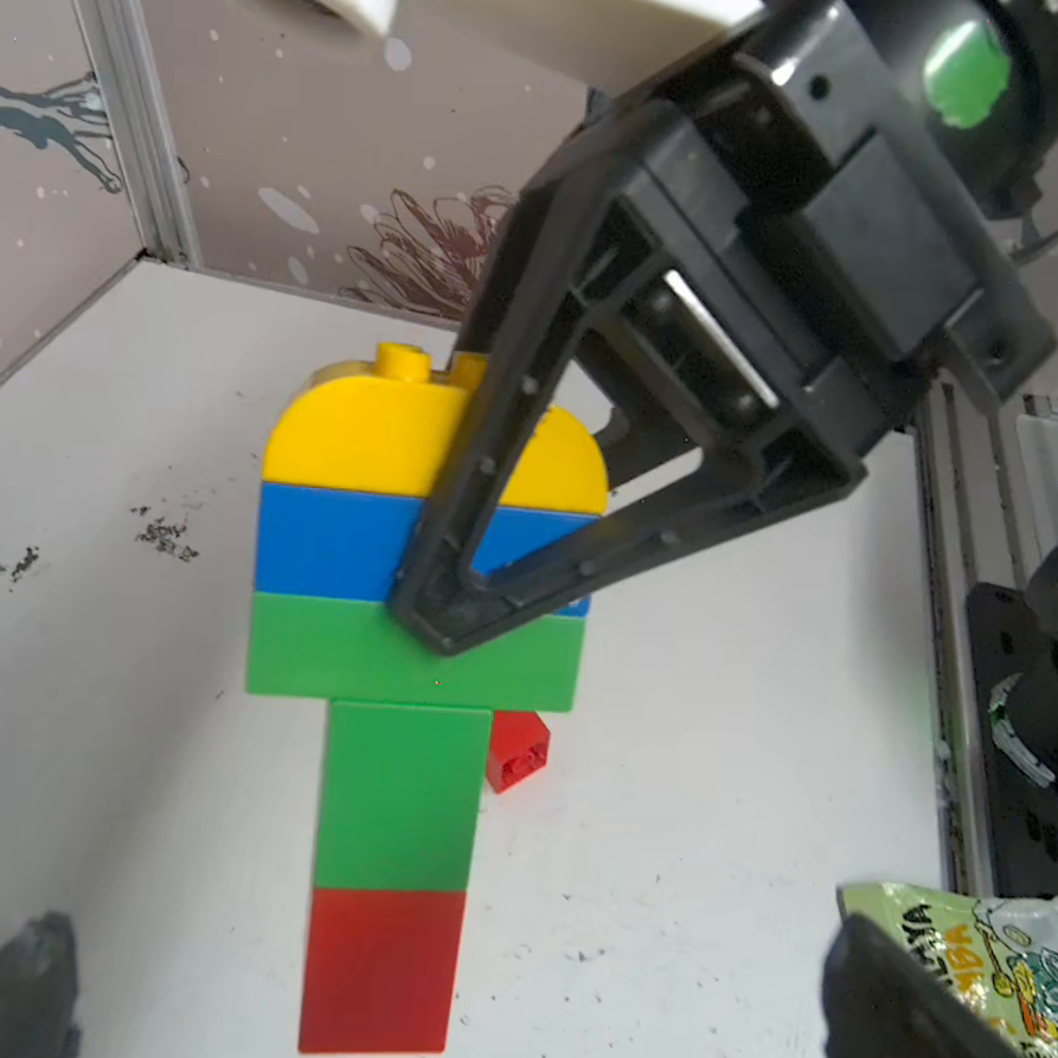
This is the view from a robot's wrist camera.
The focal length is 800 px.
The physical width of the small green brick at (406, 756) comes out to 3.1 centimetres.
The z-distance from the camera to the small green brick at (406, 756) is 15.5 centimetres.
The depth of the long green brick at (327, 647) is 14.6 centimetres.
